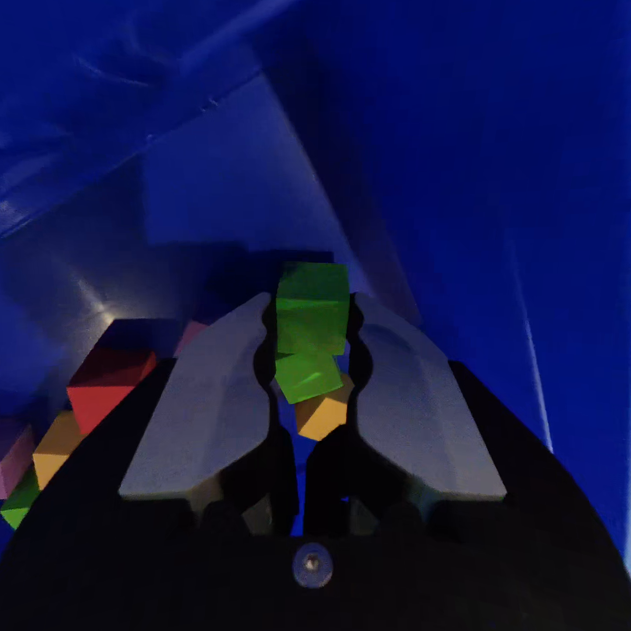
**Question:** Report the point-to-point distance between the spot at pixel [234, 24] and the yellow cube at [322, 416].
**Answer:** 5.3 inches

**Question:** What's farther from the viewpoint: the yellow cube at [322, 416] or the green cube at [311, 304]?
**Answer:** the yellow cube

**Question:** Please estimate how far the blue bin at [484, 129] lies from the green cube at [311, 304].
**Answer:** 2.8 inches

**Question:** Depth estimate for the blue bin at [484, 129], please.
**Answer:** 2.3 inches

